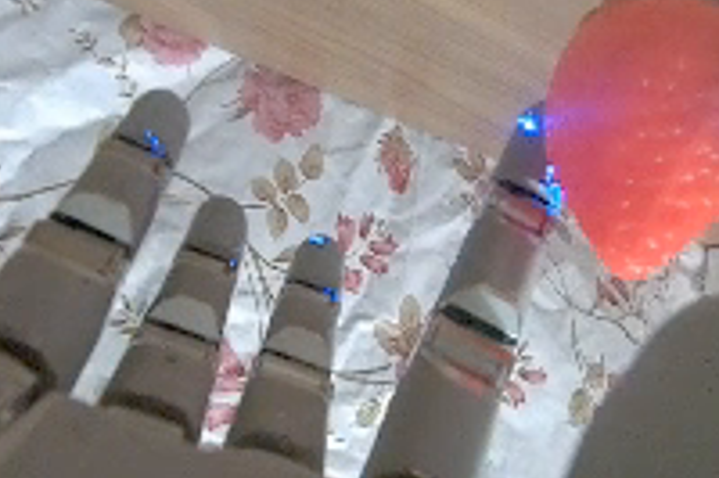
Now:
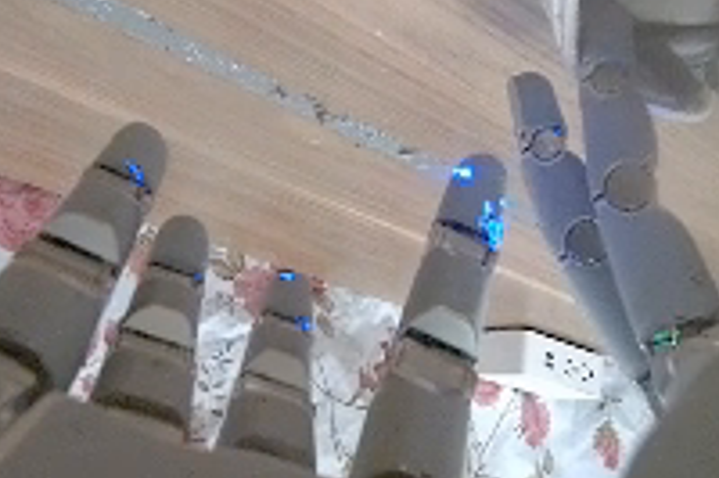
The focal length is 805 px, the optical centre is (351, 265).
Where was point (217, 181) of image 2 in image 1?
[491, 67]
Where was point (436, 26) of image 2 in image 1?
out of view
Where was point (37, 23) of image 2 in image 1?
out of view
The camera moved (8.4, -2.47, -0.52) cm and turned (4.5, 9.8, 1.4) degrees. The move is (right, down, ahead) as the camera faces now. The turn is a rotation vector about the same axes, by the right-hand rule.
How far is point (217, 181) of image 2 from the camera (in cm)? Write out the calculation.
In image 1: (491, 67)
Lens distortion: small, but non-square pixels can throw off triangulation
Estimated depth ≈ 51.7 cm
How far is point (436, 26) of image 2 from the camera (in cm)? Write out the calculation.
In image 1: out of view, so can't triangulate
Estimated depth ≈ 31.8 cm
